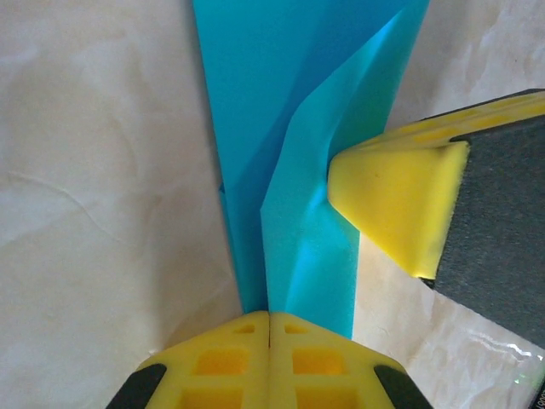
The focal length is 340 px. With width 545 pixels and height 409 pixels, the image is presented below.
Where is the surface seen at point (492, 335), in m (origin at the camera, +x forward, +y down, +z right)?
(0.202, 0.078, 0.138)

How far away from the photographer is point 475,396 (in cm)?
19.7

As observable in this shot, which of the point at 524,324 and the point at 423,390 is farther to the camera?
the point at 423,390

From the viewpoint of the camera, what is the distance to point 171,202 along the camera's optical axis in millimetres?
77

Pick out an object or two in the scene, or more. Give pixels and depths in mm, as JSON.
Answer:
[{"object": "paper", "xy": [281, 119], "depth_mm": 90}]

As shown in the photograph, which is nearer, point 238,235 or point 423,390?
point 238,235

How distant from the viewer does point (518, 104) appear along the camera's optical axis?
84mm

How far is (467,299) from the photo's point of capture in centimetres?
7.7

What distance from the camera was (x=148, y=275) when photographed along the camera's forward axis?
0.076 m

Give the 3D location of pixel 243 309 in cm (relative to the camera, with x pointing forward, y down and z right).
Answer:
(9.2, 2.8, -0.6)

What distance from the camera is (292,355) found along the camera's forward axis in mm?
69

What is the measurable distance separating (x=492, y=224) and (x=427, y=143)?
2.2 cm

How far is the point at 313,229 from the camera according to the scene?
0.101 m

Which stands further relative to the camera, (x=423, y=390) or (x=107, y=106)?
(x=423, y=390)

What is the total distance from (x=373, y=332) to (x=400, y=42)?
106 millimetres

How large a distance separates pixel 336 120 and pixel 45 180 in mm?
76

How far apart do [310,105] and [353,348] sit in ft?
0.209

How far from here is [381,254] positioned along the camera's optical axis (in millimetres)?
126
